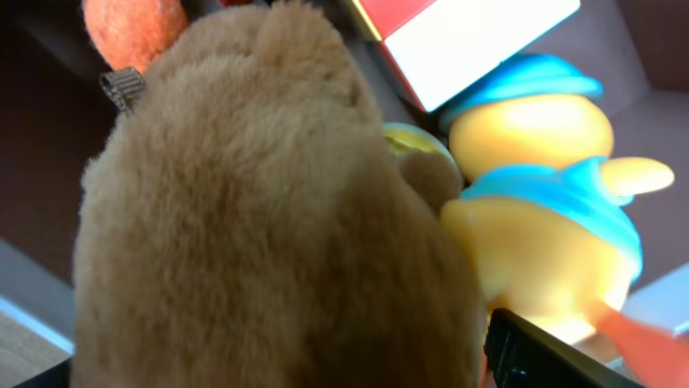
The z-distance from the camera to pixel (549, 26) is 4 inches.
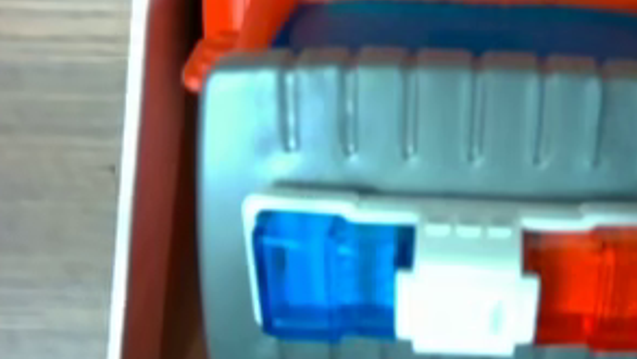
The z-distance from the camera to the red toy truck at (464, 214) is 2 inches.
